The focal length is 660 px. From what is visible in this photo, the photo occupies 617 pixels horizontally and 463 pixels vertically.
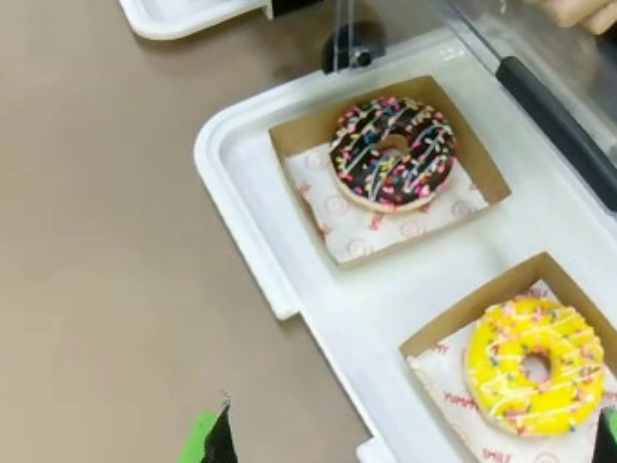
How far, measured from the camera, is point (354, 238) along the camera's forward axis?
465 millimetres

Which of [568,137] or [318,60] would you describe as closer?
[568,137]

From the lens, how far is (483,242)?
0.472 metres

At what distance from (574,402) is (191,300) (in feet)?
0.890

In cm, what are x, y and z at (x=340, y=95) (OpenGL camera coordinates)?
(2.4, 11.0, -52.6)

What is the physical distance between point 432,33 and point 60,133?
33.9cm

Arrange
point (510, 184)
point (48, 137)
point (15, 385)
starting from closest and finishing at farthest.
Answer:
point (15, 385), point (510, 184), point (48, 137)

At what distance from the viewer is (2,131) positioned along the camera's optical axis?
21.98 inches

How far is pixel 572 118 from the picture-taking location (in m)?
0.290

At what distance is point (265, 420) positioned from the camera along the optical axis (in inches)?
16.68

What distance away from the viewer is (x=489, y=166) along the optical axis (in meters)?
0.468

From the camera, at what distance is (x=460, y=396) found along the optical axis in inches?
16.20

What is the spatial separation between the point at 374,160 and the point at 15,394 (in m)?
0.315

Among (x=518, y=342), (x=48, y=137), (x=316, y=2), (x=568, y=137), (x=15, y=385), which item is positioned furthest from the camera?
(x=316, y=2)

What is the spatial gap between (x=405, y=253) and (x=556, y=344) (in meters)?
0.129

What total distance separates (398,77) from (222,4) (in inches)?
7.23

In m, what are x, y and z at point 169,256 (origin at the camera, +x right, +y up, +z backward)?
(-0.104, -0.019, -0.486)

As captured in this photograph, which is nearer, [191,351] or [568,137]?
[568,137]

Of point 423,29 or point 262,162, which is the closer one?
point 262,162

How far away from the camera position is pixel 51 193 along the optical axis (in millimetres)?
522

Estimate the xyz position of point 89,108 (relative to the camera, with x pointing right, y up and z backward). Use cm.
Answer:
(-19.7, 10.9, -56.3)

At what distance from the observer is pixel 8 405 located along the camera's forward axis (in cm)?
43.7

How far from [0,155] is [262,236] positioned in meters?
0.268
